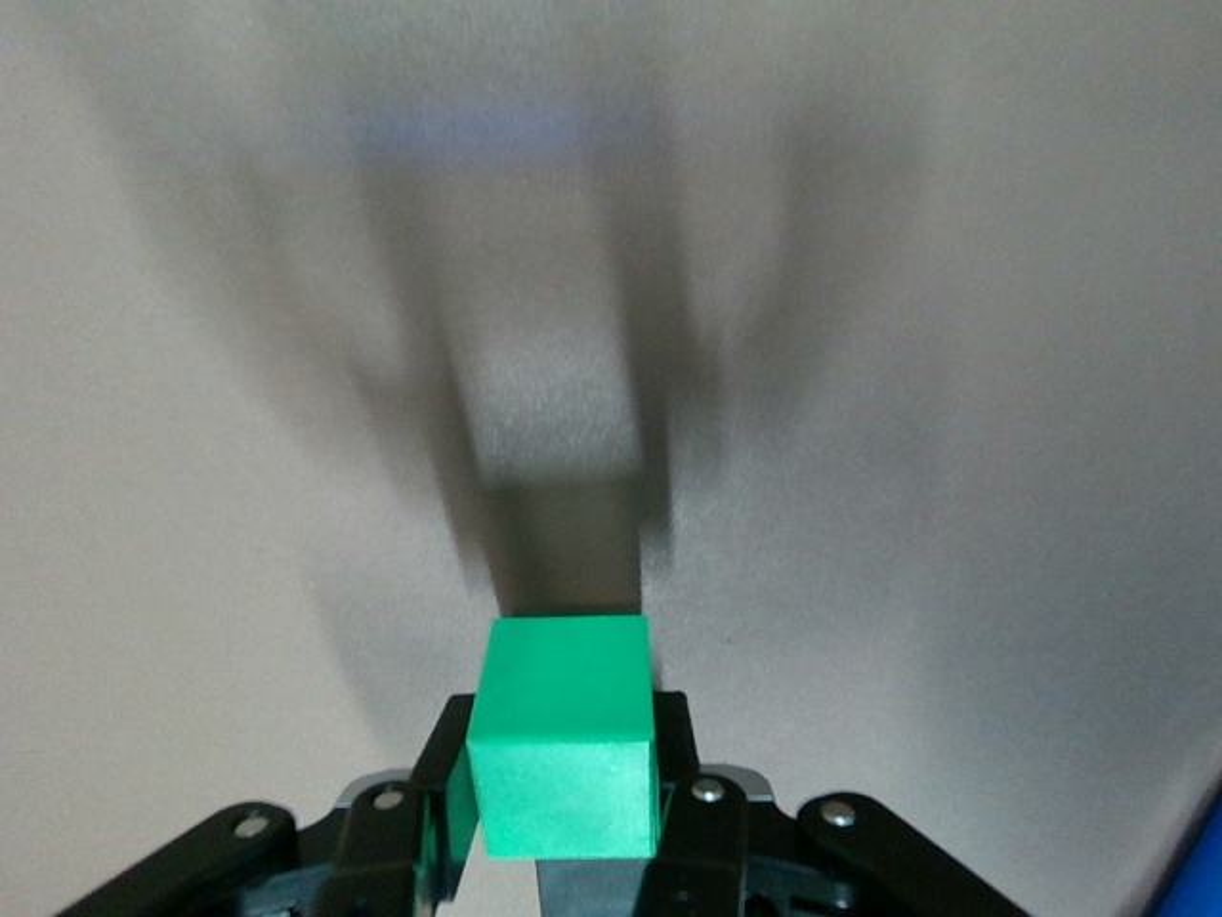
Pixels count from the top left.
> Tell me how wide the green cube at (x=562, y=746) is. Report lengths in centimetres. Digits only.
3.4
> How far is the green cube at (x=562, y=746) from me, looking through this camera in centimetres? Digits only.
13.6
